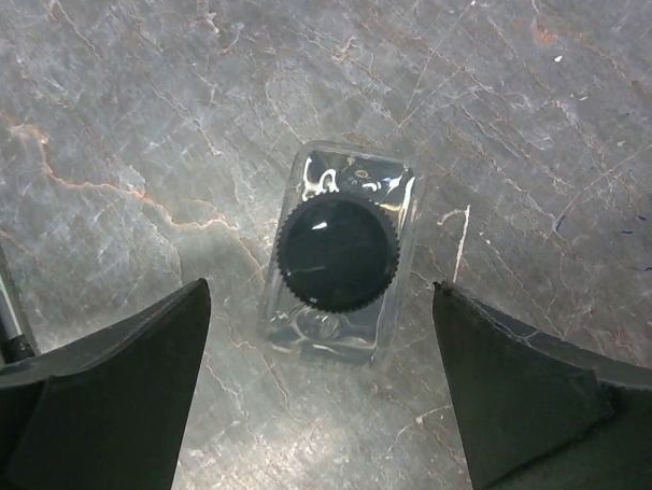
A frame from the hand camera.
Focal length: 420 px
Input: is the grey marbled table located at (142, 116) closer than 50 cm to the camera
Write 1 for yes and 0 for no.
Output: 1
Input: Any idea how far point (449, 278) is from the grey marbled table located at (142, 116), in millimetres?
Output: 260 mm
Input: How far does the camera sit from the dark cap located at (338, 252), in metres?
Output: 0.118 m
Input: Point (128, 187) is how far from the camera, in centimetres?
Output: 31.9 cm
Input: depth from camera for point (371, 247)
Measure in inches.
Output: 4.6 in
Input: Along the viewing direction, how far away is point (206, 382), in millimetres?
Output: 299 mm
